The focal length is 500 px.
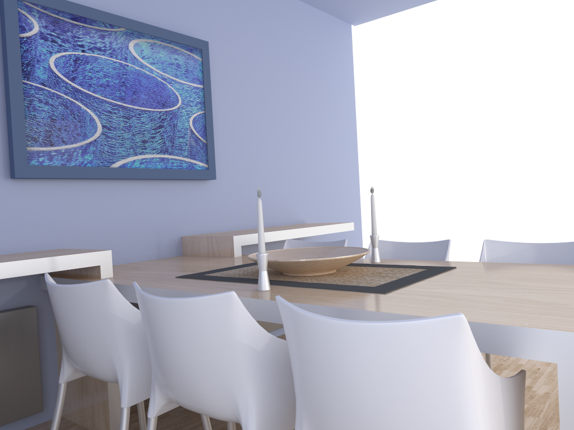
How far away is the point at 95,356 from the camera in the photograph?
168 centimetres

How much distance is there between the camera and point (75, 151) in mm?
2530

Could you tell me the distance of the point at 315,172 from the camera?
4243 millimetres

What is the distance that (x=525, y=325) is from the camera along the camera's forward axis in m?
1.05

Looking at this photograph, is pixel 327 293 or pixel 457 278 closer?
pixel 327 293

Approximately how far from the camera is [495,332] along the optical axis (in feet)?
3.52

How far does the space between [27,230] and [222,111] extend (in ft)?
4.99

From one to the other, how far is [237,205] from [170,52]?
43.4 inches

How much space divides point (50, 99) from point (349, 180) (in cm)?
283

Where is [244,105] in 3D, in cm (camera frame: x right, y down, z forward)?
(-31, -79, 359)

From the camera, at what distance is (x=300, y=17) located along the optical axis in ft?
13.6

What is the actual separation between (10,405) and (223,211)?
167 cm

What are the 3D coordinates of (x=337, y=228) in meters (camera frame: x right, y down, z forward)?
(0.37, 0.10, 3.65)

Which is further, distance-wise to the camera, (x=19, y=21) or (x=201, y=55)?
(x=201, y=55)

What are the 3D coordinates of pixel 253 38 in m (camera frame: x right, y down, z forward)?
(-0.25, -1.31, 3.69)

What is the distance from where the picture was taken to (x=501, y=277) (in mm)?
1656

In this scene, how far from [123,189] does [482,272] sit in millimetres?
1956

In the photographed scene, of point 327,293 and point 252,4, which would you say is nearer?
point 327,293

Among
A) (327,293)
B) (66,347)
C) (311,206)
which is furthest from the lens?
(311,206)

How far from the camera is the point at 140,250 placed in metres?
2.89

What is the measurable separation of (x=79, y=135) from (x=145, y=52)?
26.3 inches

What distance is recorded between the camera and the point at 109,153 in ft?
8.77

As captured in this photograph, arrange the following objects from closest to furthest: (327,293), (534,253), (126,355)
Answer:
(327,293) < (126,355) < (534,253)
